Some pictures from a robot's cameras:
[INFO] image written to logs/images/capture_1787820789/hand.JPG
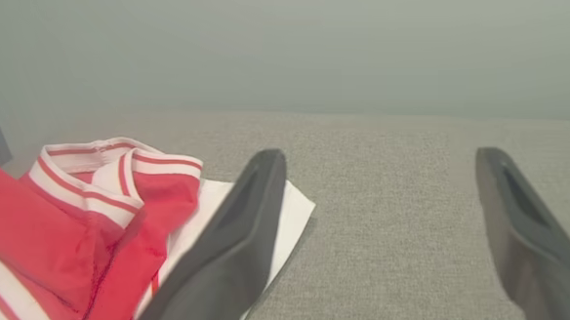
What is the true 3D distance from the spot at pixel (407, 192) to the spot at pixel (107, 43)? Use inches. 20.9
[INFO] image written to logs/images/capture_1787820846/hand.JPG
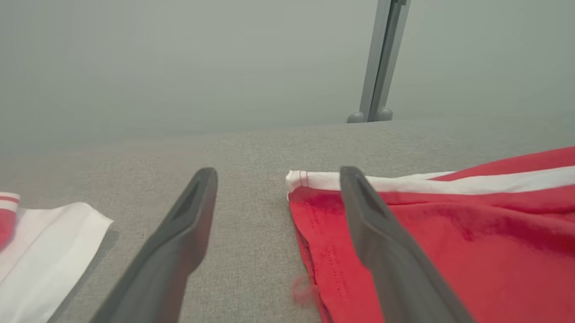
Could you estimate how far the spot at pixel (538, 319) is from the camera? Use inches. 6.6
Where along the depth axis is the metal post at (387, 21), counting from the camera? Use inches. 23.8
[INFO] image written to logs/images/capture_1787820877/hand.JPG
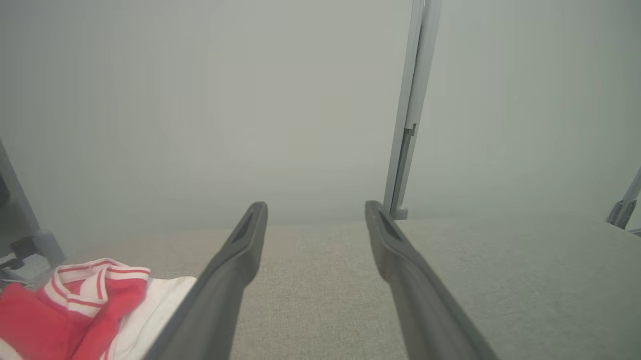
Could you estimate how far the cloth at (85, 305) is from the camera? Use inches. 8.6
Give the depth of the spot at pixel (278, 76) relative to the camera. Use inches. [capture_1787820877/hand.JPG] 22.4
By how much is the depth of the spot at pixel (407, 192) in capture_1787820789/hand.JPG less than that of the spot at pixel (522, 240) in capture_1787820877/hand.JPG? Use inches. 2.9
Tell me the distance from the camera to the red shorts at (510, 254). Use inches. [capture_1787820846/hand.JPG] 7.7
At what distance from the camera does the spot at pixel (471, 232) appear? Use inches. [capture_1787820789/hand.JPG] 11.5
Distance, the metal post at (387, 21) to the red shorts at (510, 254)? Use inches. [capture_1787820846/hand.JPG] 21.1
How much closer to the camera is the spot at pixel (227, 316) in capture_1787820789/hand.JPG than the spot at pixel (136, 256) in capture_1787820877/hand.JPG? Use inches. 10.9
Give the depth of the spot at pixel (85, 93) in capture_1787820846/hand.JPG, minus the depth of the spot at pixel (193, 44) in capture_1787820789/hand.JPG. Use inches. -6.0
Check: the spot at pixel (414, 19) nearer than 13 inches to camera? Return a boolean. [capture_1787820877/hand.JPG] false
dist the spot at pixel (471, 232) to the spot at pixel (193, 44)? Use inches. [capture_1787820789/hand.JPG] 20.2
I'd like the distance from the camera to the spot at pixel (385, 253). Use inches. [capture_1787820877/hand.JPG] 3.3
